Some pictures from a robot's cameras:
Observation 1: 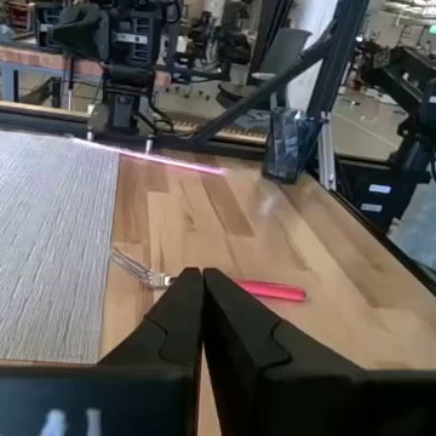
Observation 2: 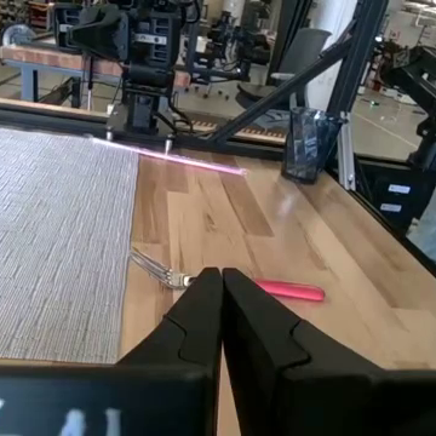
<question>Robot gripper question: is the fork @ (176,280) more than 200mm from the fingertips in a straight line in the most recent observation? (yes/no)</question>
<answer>yes</answer>
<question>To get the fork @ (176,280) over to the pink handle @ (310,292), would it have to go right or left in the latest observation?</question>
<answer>right</answer>
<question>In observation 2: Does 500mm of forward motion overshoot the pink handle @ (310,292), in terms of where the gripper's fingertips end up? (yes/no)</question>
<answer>yes</answer>
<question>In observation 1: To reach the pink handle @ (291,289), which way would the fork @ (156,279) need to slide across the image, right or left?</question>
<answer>right</answer>
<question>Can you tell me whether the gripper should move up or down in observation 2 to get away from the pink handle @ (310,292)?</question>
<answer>up</answer>
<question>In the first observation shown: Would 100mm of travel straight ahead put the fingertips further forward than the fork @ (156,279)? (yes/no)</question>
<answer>no</answer>
